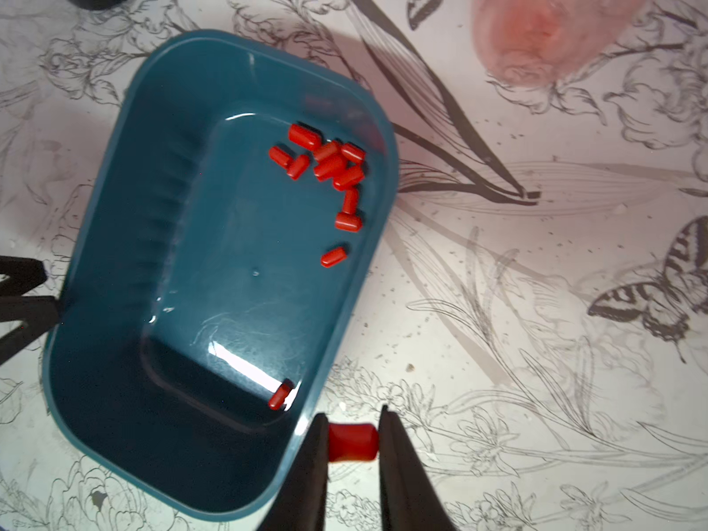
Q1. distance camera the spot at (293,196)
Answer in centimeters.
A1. 22.5

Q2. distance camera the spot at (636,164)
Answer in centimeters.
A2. 19.6

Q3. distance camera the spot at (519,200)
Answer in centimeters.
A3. 20.7

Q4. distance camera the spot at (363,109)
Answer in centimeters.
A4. 16.0

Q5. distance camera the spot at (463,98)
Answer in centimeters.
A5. 20.9

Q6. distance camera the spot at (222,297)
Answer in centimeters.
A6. 23.5

